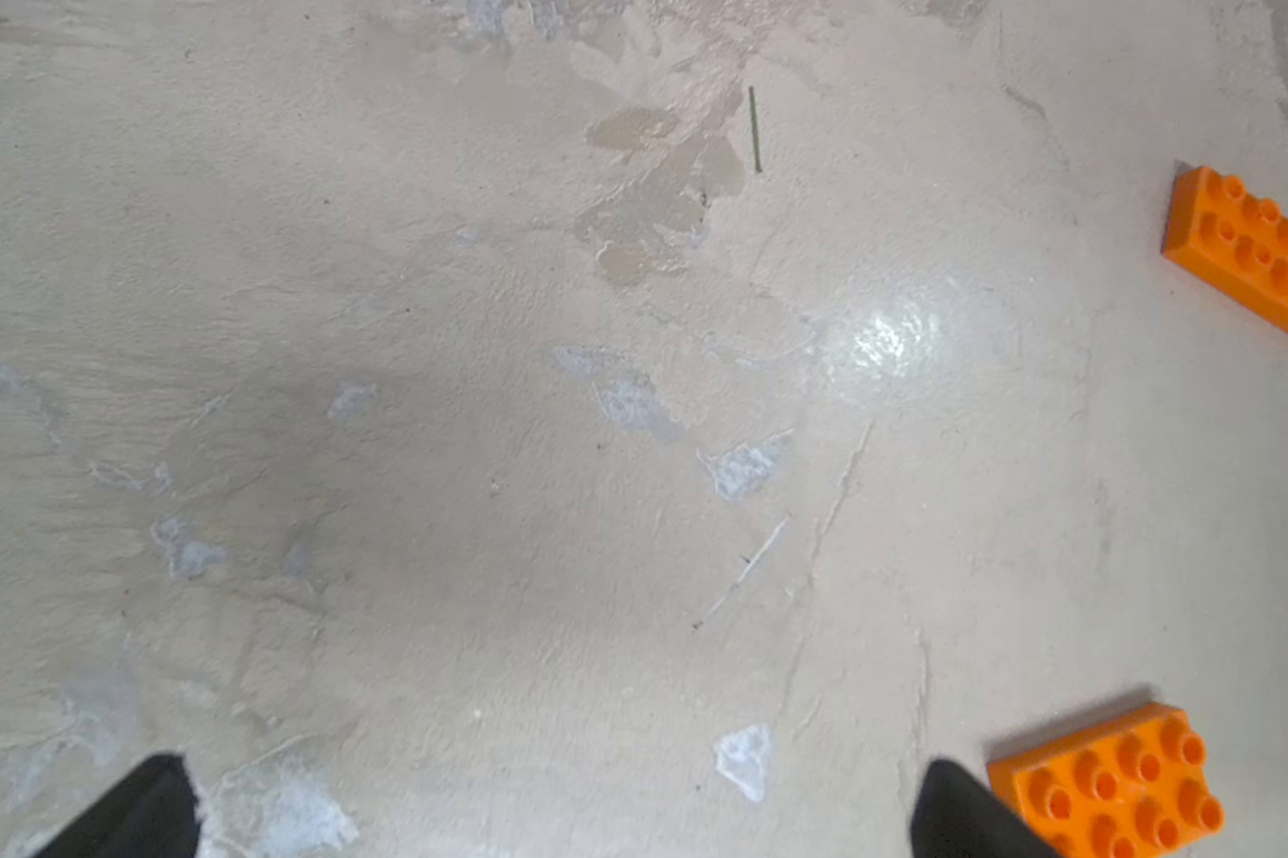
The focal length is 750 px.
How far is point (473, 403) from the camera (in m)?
0.193
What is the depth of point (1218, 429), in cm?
24.8
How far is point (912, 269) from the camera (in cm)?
23.2
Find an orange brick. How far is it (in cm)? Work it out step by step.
Position in the image: (1257, 255)
Edge pixels: (1229, 295), (1281, 212)
Size in pixels = sqrt((1281 - 1229)^2 + (295 - 212)^2) = 98 px
Actual size: about 3.2 cm
Depth = focal length * actual size / size in pixels = 750 * 3.2 / 98 = 24.5 cm
